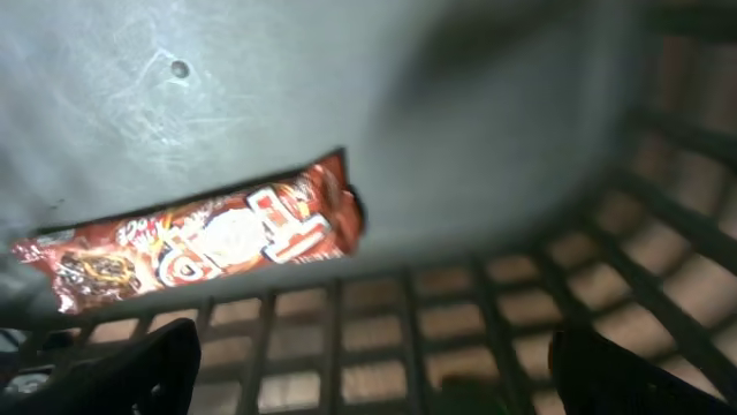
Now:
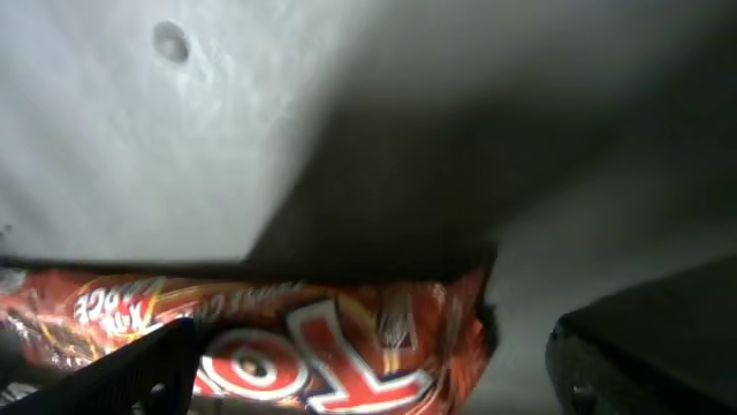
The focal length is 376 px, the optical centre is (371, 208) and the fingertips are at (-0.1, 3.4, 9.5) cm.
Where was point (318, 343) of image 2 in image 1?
[266, 209]
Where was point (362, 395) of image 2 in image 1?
[294, 237]
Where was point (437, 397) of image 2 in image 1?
[336, 235]
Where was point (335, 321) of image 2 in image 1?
[273, 194]
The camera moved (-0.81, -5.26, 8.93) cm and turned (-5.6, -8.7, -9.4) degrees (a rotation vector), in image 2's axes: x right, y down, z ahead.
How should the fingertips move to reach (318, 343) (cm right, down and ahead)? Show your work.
Match in image 1: (266, 209)
Lens distortion: small
With the camera's turn undone = (266, 209) rotated by (5.6, 8.7, 9.4) degrees = (329, 161)
Shift in y = 161 - 343 = -182 px
Pixels from centre = 161 - 208 = -47 px
Depth = (focal length × move down - pixels from centre × move ahead) / shift = (376 × (-5.26) - (-47) × 8.93) / (-182) = (-1977.76 - (-419.71)) / (-182) = -1558.05 / (-182) = 8.6 cm
Right of the camera = (x - centre x) × depth / focal length = (318 - 371) × 8.6 / 376 = -1.2 cm
Down from the camera = (y - centre y) × depth / focal length = (343 - 208) × 8.6 / 376 = 3.1 cm
From the fingertips = (right, down, depth) - fingertips = (-1.2, 3.1, 8.6) - (-0.1, 3.4, 9.5) = (-1.1, -0.3, -0.9) cm
Between the fingers? yes
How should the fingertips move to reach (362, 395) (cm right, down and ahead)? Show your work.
Match in image 1: (294, 237)
Lens distortion: small
With the camera's turn undone = (294, 237) rotated by (5.6, 8.7, 9.4) degrees = (351, 192)
Shift in y = 192 - 395 = -203 px
Pixels from centre = 192 - 208 = -16 px
Depth = (focal length × move down - pixels from centre × move ahead) / shift = (376 × (-5.26) - (-16) × 8.93) / (-203) = (-1977.76 - (-142.88)) / (-203) = -1834.88 / (-203) = 9.0 cm
Right of the camera = (x - centre x) × depth / focal length = (362 - 371) × 9.0 / 376 = -0.2 cm
Down from the camera = (y - centre y) × depth / focal length = (395 - 208) × 9.0 / 376 = 4.5 cm
From the fingertips = (right, down, depth) - fingertips = (-0.2, 4.5, 9.0) - (-0.1, 3.4, 9.5) = (-0.1, 1.1, -0.5) cm
Between the fingers? yes
